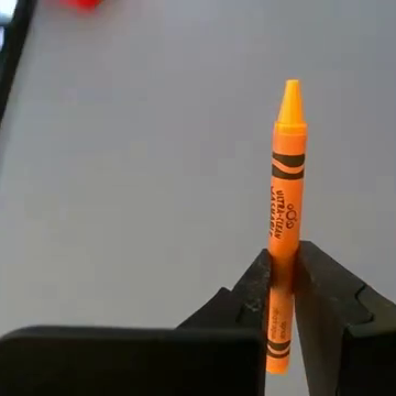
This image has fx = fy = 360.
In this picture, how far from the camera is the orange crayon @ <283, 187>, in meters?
0.093 m

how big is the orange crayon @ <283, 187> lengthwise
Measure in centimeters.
8.7 cm

